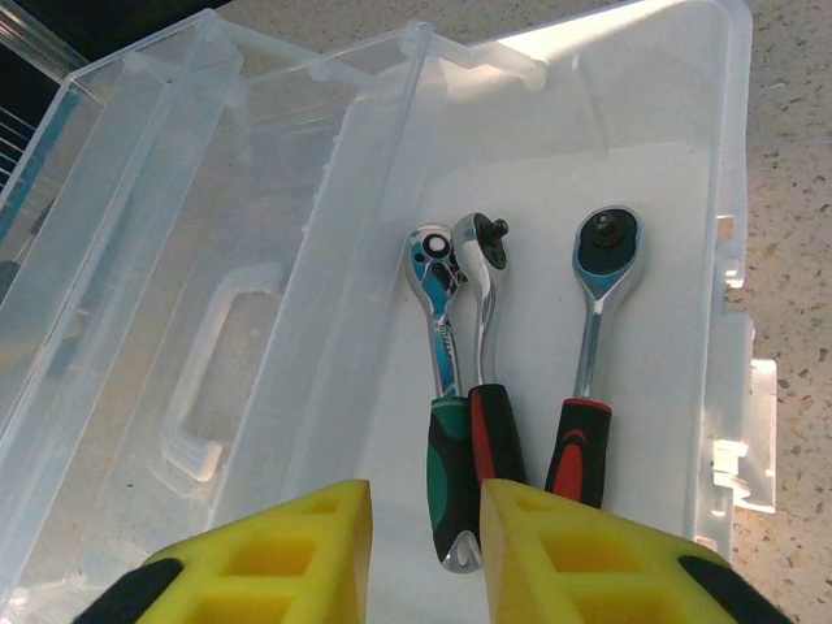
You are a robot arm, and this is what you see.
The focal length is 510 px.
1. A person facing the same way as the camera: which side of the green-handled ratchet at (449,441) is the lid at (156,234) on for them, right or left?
Left
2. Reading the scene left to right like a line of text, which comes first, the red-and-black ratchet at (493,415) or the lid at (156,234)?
The lid
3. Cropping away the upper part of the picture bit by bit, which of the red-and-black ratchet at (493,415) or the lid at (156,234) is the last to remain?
The red-and-black ratchet
